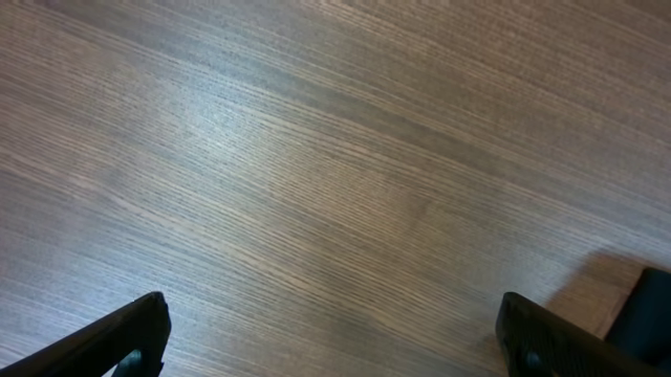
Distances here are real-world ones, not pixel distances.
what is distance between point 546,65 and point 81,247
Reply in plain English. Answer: Measured point to point, point 546,65 and point 81,247 are 34.8 cm apart.
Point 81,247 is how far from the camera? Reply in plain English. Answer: Looking through the camera, point 81,247 is about 23.6 cm away.
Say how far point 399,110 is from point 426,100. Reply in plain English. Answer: The vector from point 399,110 to point 426,100 has a length of 1.9 cm.
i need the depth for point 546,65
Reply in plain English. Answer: Along the camera's viewing axis, point 546,65 is 23.3 cm out.
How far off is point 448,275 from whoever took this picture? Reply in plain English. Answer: Relative to the camera, point 448,275 sits at a depth of 24.6 cm.
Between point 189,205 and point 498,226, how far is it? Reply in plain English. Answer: The 3D distance between point 498,226 and point 189,205 comes to 21.9 cm.
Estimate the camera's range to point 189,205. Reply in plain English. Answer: The estimated depth of point 189,205 from the camera is 23.5 cm.
